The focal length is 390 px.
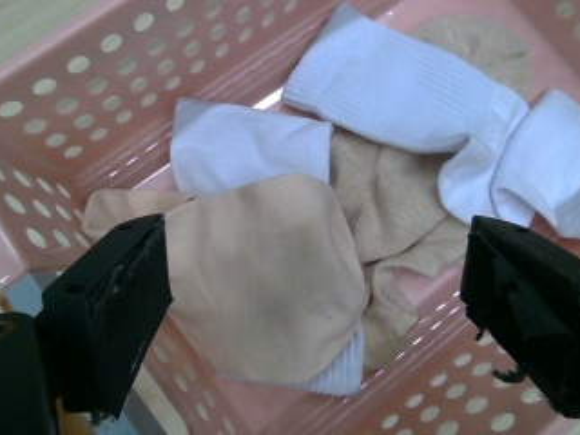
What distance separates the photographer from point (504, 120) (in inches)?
8.34

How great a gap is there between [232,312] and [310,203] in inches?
2.24

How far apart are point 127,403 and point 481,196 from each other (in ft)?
0.59

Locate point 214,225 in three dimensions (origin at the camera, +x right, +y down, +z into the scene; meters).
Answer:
(-0.032, 0.003, 0.169)

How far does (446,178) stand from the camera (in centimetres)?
18.9

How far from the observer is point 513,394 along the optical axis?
14.7cm

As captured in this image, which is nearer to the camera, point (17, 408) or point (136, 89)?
point (17, 408)

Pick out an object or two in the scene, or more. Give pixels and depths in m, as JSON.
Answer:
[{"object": "tan sock", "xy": [390, 194], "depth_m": 0.195}]

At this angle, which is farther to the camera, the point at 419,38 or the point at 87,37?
the point at 419,38

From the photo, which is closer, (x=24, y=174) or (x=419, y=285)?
(x=24, y=174)

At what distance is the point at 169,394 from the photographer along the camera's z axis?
15.0 centimetres

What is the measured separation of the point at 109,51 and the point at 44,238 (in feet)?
0.25

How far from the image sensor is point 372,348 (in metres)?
0.20

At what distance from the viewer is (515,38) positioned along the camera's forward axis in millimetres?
228

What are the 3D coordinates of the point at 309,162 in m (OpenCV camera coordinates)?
(0.010, -0.028, 0.199)

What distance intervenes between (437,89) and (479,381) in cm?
14.3

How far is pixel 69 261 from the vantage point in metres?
0.15

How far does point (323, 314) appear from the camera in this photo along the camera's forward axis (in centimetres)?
15.7
